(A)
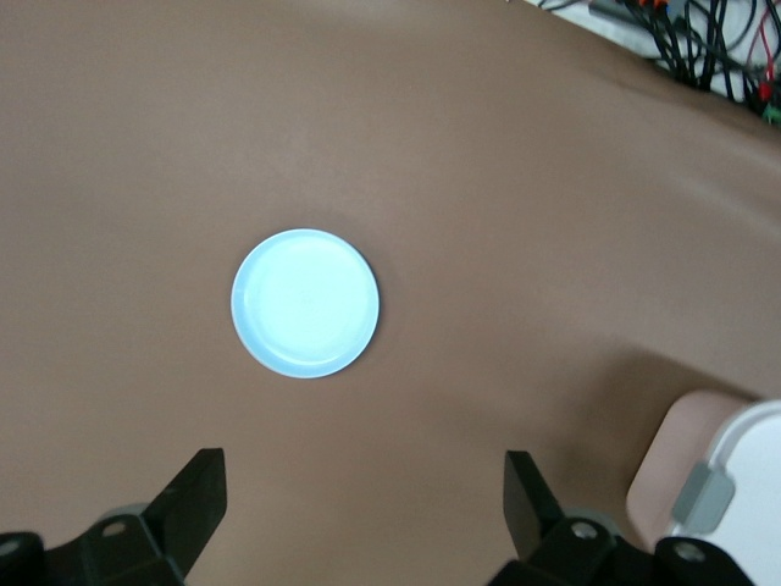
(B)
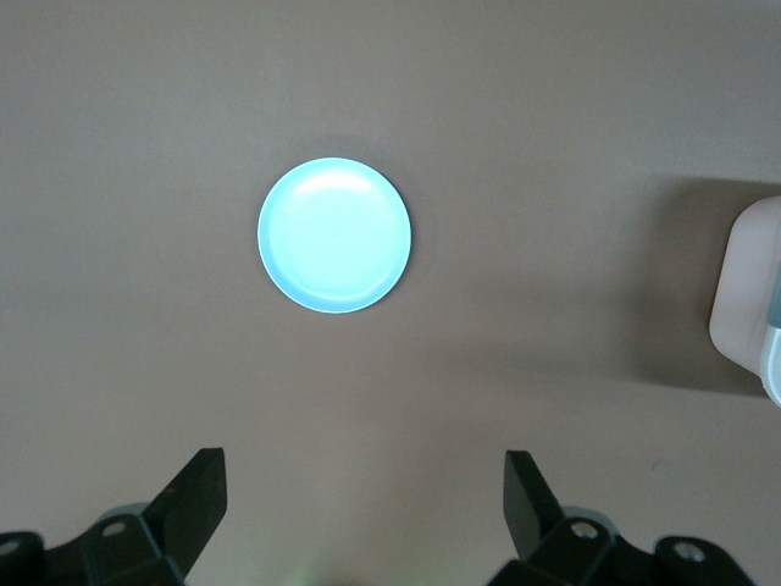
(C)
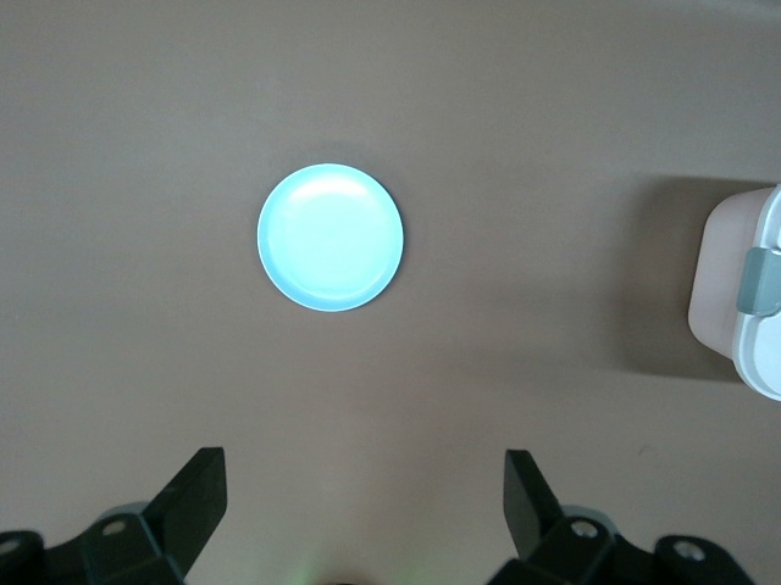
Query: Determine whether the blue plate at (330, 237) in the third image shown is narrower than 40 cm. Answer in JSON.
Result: {"answer": true}
